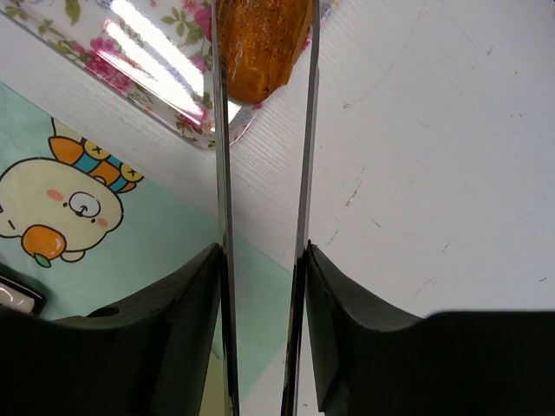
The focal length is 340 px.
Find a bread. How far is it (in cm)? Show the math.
Position in the image: (263, 34)
Opposite edges: (220, 51), (300, 51)
Size in the image = 300 - 220 = 80 px
Physical size ≈ 4.8 cm
Depth = focal length · physical size / size in the image = 340 · 4.8 / 80 = 20.4 cm
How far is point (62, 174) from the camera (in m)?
0.215
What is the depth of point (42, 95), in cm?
20.3
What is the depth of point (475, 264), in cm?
31.4
